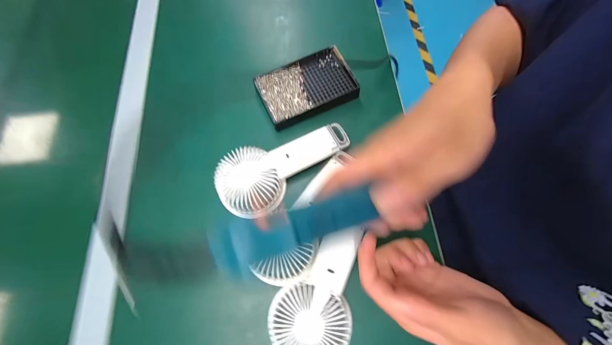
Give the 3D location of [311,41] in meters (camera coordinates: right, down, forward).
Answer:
(0.008, -0.219, 0.430)

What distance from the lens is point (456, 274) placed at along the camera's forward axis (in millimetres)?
253

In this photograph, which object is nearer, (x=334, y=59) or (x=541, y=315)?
(x=541, y=315)

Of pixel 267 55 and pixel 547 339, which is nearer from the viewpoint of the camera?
pixel 547 339

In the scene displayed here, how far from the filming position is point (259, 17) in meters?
0.459

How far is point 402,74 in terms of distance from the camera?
1.572 meters

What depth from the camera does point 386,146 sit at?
18.1cm

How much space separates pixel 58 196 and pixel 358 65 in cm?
110.2

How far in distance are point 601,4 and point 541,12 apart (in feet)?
0.211

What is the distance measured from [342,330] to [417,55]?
63.73 inches

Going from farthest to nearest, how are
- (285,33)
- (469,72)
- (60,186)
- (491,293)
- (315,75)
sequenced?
(60,186)
(285,33)
(315,75)
(491,293)
(469,72)

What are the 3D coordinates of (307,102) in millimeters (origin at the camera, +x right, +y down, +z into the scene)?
(1, -102, 377)

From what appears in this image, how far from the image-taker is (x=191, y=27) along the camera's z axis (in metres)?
0.445

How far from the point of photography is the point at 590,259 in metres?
0.223

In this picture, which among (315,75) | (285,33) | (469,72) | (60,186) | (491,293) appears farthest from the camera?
(60,186)

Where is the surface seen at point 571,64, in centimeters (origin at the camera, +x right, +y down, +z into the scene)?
(21.7, -8.9, 21.1)

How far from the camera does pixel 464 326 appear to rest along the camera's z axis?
18.4cm

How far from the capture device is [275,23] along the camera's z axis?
45.4 cm

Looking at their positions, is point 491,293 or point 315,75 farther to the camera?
point 315,75

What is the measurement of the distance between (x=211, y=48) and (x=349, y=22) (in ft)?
0.796

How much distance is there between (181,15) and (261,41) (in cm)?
14.4

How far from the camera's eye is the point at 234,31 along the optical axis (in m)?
0.452

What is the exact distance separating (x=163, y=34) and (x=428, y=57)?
128.6 cm
